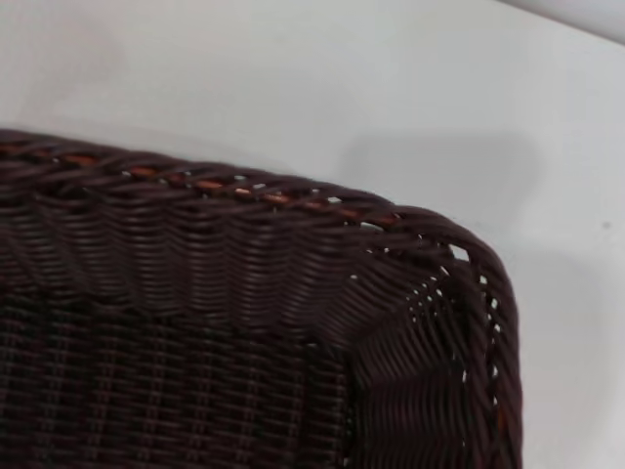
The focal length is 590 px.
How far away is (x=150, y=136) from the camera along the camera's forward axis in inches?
12.84

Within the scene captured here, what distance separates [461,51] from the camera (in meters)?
0.366

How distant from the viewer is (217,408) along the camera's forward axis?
291mm

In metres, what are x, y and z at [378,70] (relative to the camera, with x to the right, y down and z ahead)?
(0.036, -0.099, 0.357)

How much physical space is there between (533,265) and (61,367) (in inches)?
10.25

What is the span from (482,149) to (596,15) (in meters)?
0.119

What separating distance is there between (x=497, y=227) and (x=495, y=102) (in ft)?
0.257

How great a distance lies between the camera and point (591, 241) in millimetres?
356

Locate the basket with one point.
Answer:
(244, 293)

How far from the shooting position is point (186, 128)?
1.090ft

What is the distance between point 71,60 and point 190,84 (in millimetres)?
66

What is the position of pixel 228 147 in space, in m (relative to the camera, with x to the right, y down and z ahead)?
(-0.051, -0.050, 0.332)

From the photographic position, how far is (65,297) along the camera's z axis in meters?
0.286

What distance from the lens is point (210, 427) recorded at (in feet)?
0.948

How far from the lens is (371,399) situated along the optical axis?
0.949ft
